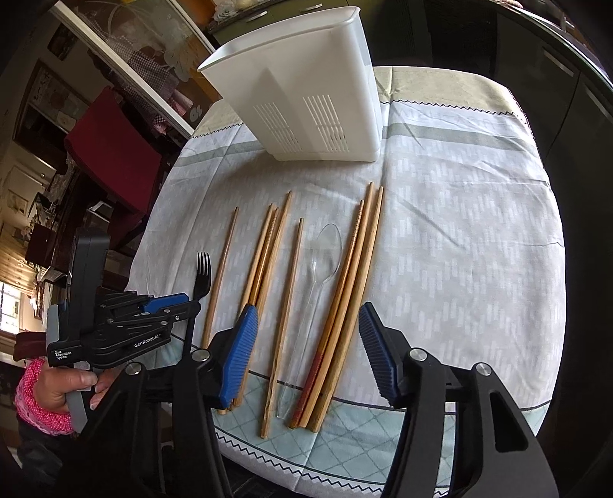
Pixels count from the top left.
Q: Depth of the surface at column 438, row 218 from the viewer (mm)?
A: 189 mm
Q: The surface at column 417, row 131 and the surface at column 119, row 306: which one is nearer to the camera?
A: the surface at column 119, row 306
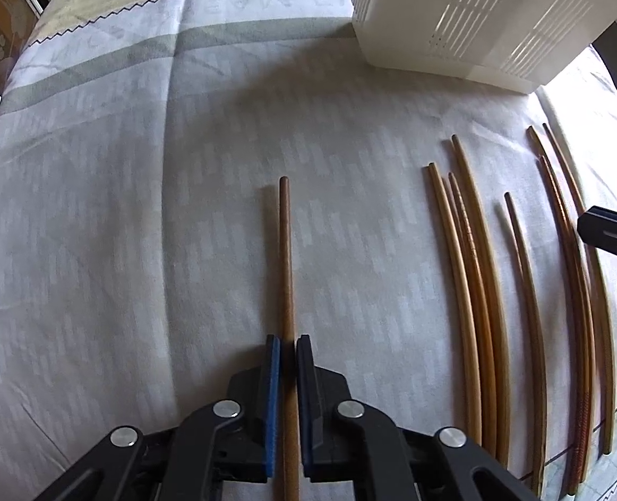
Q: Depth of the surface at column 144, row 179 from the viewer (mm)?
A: 135 mm
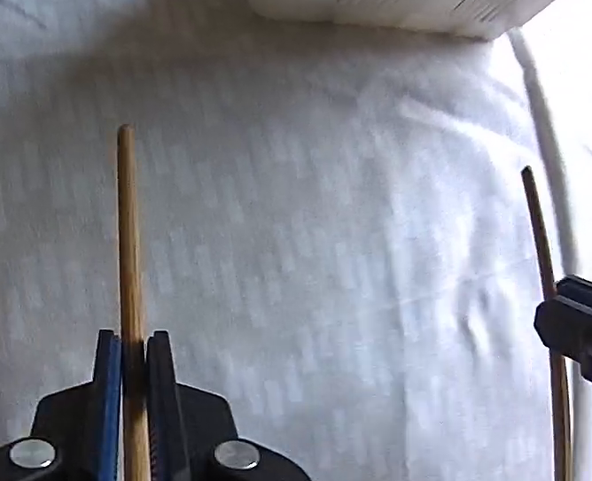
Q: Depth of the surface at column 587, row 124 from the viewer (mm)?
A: 257 mm
